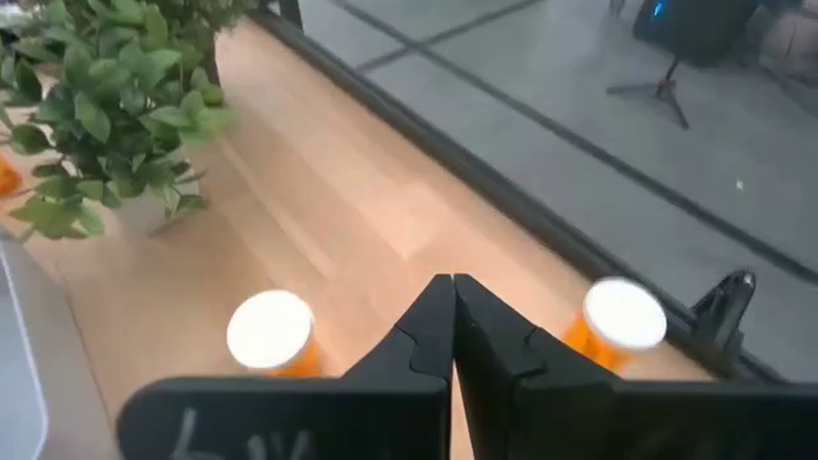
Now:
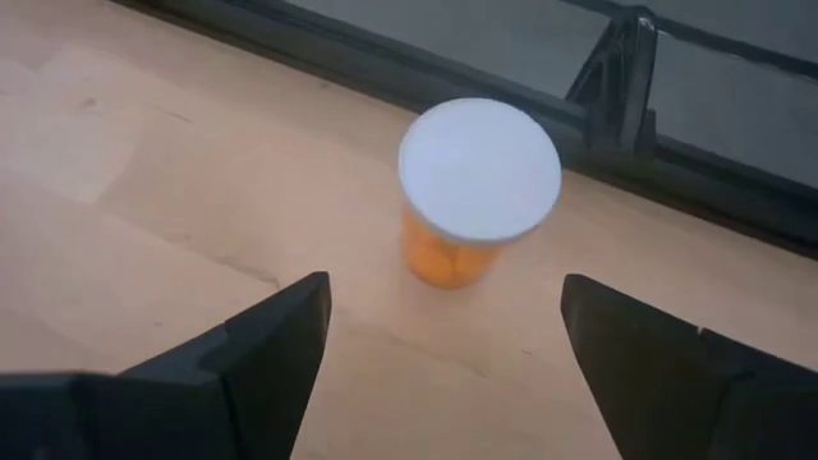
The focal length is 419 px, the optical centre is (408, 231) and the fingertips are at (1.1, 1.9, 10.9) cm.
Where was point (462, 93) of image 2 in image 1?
[616, 275]
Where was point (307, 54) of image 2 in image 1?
[534, 227]
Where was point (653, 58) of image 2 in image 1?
[747, 302]
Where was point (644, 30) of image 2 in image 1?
[746, 286]
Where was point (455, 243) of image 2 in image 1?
[602, 345]
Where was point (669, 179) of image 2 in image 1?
[746, 381]
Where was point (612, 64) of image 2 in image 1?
[722, 298]
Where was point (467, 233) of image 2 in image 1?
[613, 338]
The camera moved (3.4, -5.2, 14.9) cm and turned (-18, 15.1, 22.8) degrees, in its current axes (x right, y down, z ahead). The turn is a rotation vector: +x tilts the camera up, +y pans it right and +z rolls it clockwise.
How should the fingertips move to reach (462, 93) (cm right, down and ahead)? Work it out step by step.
In image 1: (616, 275)
Lens distortion: small, but the parallax is too slight for a reliable depth
Estimated depth ≈ 19.9 cm
Right of the camera = (x - centre x) * depth / focal length = (462 - 408) * 19.9 / 419 = 2.6 cm
Down from the camera = (y - centre y) * depth / focal length = (93 - 231) * 19.9 / 419 = -6.6 cm
Offset = (right, down, depth) - fingertips = (2.6, -6.6, 19.9) - (1.1, 1.9, 10.9) = (1.5, -8.5, 9.0) cm
Would closing now pinch that exact spot? no
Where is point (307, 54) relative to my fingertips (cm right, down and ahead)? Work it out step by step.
In image 1: (534, 227)
Lens distortion: small
With the camera's turn undone = (534, 227) rotated by (18, -15.1, -22.8) degrees = (388, 67)
Parallax in x = 388 - 307 = 81 px
Pixels from centre = 388 - 408 = -20 px
Depth = (focal length * move right - pixels from centre * move ahead) / parallax = (419 * 3.4 - (-20) * 14.9) / 81 = (1424.6 - (-298)) / 81 = 1722.6 / 81 = 21.3 cm
Right of the camera = (x - centre x) * depth / focal length = (307 - 408) * 21.3 / 419 = -5.1 cm
Down from the camera = (y - centre y) * depth / focal length = (54 - 231) * 21.3 / 419 = -9.0 cm
Offset = (right, down, depth) - fingertips = (-5.1, -9.0, 21.3) - (1.1, 1.9, 10.9) = (-6.2, -10.9, 10.4) cm
Would closing now pinch that exact spot? no
